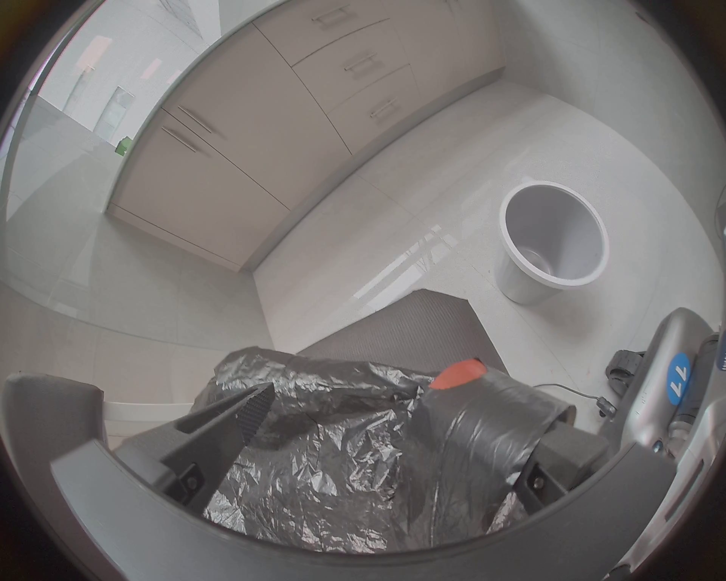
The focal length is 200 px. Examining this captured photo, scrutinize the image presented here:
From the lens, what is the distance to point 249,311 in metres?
0.798

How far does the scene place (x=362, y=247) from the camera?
0.740 meters

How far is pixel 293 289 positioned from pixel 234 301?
0.270m

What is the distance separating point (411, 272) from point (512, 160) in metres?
0.634

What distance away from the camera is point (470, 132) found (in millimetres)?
684

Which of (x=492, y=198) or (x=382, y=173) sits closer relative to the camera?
(x=492, y=198)

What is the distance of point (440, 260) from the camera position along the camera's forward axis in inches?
23.45

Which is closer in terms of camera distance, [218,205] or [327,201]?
[218,205]

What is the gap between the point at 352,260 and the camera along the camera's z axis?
739mm

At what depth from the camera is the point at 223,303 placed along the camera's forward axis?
693 mm

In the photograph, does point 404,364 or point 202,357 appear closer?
point 404,364

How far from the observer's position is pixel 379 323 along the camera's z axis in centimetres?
14.7

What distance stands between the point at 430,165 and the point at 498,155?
11.62 inches

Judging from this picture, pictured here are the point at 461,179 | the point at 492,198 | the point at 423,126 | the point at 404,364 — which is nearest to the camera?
the point at 404,364

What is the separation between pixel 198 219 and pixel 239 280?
35.2cm

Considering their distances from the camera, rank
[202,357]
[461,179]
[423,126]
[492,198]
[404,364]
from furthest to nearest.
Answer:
[423,126] → [461,179] → [492,198] → [202,357] → [404,364]

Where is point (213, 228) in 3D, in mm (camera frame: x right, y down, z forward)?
(-621, -258, 674)

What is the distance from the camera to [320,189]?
33.89 inches

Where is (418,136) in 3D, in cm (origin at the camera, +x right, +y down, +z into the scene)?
(28.1, -77.7, 80.9)

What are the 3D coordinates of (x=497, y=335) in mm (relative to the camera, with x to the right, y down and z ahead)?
(366, 123, 461)

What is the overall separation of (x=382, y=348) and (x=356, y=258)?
0.623m

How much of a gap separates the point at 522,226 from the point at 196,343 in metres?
0.983

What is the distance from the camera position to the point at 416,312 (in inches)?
5.43
